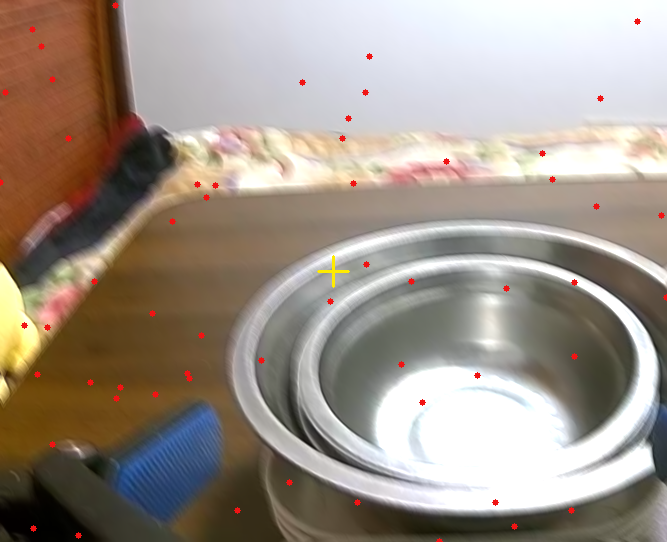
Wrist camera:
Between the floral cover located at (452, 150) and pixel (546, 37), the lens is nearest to the floral cover located at (452, 150).
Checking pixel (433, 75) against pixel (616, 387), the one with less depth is pixel (616, 387).
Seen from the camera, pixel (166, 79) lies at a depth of 2.37 metres.
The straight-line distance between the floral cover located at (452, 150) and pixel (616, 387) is 1.36 metres.
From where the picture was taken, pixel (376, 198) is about 0.57 metres away.
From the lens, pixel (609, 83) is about 2.16 metres away.
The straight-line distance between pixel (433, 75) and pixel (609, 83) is 0.63 metres.
